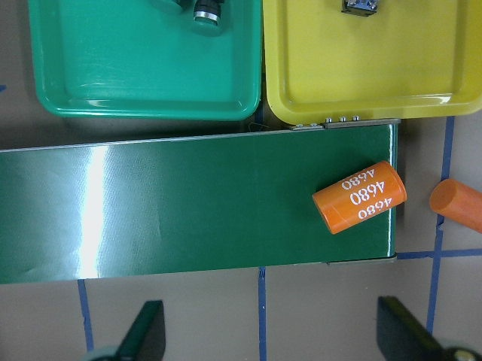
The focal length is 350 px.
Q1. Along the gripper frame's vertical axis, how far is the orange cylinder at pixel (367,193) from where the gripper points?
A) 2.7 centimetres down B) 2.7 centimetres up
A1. B

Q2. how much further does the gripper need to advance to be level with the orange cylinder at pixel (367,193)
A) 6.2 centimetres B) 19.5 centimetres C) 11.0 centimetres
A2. B

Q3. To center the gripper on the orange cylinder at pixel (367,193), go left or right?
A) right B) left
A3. A

